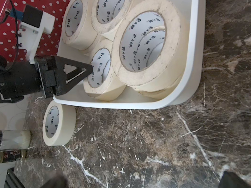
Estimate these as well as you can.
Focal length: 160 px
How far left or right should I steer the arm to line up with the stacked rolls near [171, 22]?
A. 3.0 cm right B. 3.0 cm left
A
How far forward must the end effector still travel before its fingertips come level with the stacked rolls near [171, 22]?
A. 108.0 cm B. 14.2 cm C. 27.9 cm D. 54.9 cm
B
